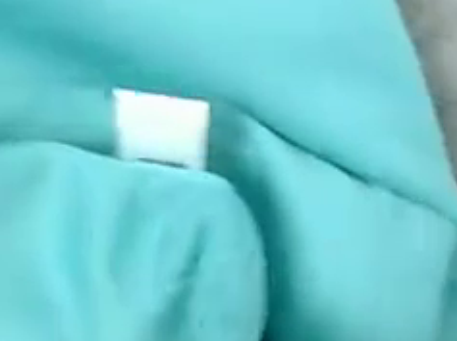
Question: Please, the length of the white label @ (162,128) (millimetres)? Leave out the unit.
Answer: 16

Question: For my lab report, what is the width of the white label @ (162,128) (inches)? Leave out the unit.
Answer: 0.5

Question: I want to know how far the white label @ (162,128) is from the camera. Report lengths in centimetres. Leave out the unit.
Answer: 14.9

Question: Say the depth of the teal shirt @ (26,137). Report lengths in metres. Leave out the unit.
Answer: 0.148

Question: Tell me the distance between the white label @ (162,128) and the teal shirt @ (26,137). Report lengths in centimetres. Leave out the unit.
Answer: 2.3

